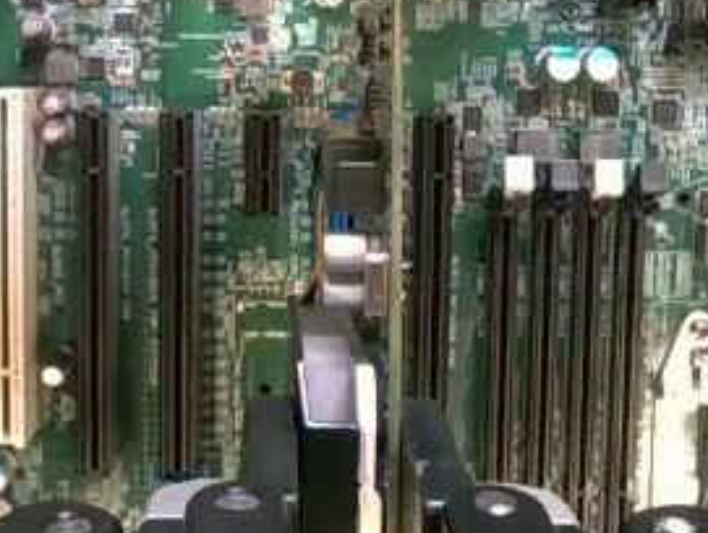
Input: Quick one: depth of the gpu at (338, 424)? No need to be exact. Reply in plain English.
Output: Maybe 14 centimetres.
Input: Camera-to-pixel (147, 152) range? No need to be exact. Reply in plain English.
Output: Maybe 25 centimetres.
Input: Is the camera closer to pixel (205, 513) than to pixel (455, 194)?
Output: yes
Input: Need depth of pixel (385, 502) from the camera. No need to be exact. Reply in plain English.
Output: Roughly 14 centimetres from the viewpoint.
Input: Seen from the camera, which is farther off, pixel (317, 500) or pixel (108, 306)? Reply in plain English.
Output: Pixel (108, 306), by depth.
